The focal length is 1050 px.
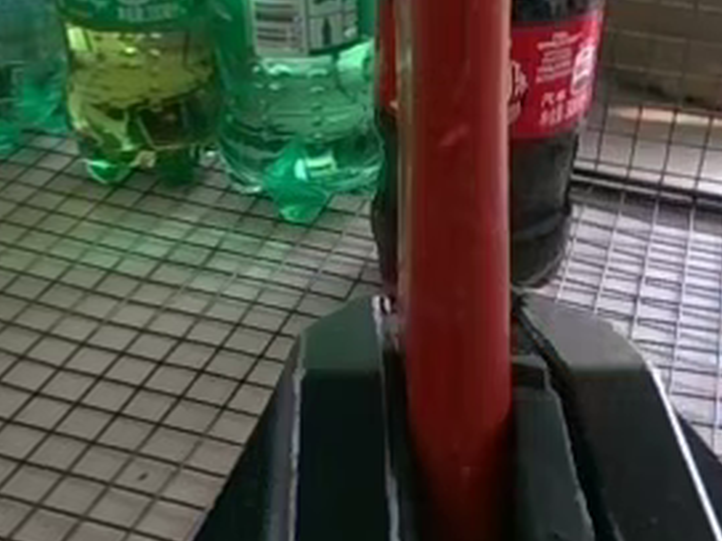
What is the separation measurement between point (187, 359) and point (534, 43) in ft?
0.422

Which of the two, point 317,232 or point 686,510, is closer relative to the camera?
point 686,510

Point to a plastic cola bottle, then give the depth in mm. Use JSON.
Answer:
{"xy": [556, 46], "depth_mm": 267}

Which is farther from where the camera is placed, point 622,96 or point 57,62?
point 622,96

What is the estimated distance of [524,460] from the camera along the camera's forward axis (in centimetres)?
6.9

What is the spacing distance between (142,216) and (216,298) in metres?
0.058

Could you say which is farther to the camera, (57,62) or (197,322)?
(57,62)

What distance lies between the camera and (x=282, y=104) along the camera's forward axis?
33.4 centimetres

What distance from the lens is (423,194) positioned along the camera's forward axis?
0.067 m

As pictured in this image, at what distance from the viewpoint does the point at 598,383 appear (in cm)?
7.5

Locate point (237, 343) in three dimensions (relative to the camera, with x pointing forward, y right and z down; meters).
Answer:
(0.305, -0.036, 0.021)

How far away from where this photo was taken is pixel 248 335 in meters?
0.309

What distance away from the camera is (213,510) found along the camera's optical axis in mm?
69

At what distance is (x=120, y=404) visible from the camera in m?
0.279

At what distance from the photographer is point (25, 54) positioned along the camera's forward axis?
1.223ft

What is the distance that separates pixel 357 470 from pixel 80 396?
0.744 feet

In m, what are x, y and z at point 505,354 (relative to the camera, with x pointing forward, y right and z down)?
(0.070, 0.009, 0.005)
